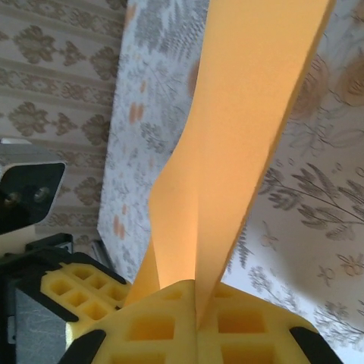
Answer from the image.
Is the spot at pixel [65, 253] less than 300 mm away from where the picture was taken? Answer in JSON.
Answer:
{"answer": true}
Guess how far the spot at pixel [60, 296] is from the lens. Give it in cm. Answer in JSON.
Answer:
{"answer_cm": 15.0}
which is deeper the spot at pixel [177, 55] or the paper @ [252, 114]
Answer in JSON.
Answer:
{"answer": "spot at pixel [177, 55]"}
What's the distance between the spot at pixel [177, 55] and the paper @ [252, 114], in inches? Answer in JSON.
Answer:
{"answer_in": 12.8}
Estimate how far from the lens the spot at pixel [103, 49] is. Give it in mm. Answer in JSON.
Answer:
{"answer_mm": 624}
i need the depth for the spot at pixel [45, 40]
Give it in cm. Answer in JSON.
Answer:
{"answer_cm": 57.8}
